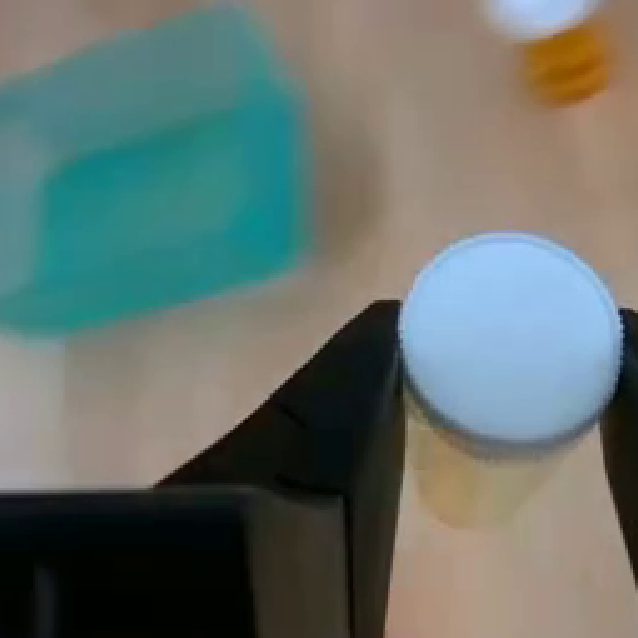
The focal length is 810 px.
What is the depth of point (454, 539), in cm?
31.8
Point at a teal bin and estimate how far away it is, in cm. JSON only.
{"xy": [113, 188], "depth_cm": 44.6}
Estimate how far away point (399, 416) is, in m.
0.09
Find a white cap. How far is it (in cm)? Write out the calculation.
Location: (509, 313)
Opposite edges: (503, 233), (520, 452)
Apparent size = sqrt((520 - 503)**2 + (452 - 233)**2) = 220 px
Actual size ~ 2.5 cm
Distance from the camera = focal length * actual size / apparent size = 810 * 2.5 / 220 = 9.2 cm
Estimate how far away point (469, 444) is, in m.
0.09
